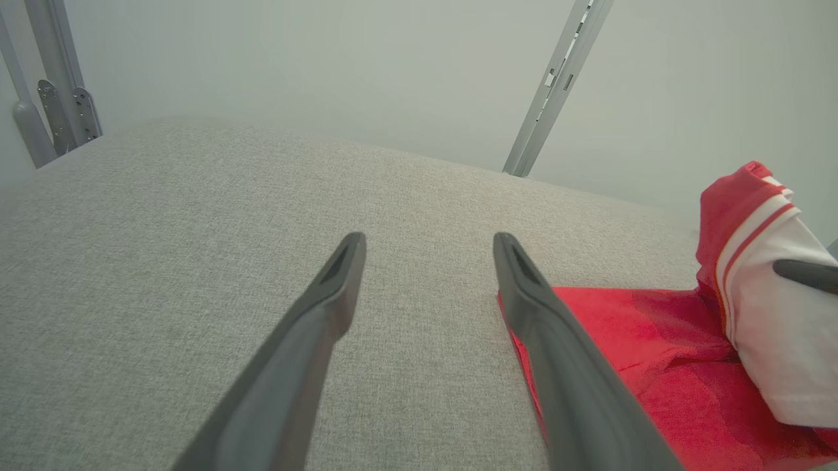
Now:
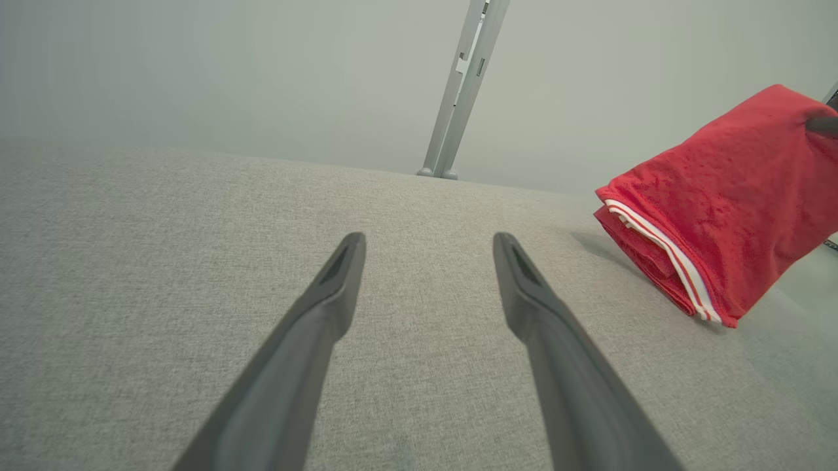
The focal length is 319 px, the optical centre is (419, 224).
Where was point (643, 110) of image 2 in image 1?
[733, 133]
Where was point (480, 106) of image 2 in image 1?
[564, 118]
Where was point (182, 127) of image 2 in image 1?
[306, 120]
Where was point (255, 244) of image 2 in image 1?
[398, 206]
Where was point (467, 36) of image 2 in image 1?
[560, 53]
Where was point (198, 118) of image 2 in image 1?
[320, 113]
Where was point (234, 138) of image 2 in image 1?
[345, 132]
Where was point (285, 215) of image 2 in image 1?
[414, 189]
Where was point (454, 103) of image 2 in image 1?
[539, 114]
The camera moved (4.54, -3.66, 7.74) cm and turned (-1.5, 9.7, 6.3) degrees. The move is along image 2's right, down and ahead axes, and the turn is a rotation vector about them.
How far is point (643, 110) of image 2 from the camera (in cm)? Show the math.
In image 1: (733, 133)
Lens distortion: too large to triangulate
Estimated depth ≈ 81.5 cm
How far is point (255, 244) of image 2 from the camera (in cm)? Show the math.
In image 1: (398, 206)
Lens distortion: small
With the camera's turn undone = (398, 206) rotated by (1.5, -9.7, -6.3) degrees = (340, 203)
Disparity in x = 340 − 255 = 85 px
Pixels from centre = 340 − 419 = -79 px
Depth = (focal length × move right − pixels from centre × move ahead) / disparity = (319 × 4.54 − (-79) × 7.74) / 85 = (1448.26 − (-611.46)) / 85 = 2059.72 / 85 = 24.2 cm
